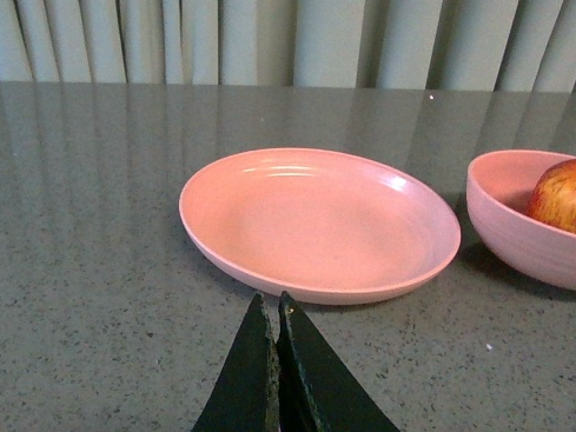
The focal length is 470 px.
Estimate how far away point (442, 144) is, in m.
0.522
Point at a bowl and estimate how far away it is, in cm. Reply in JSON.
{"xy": [525, 247], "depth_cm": 26.8}
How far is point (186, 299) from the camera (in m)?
0.280
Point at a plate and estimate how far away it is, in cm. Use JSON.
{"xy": [315, 223], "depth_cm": 34.9}
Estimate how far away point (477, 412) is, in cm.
21.6
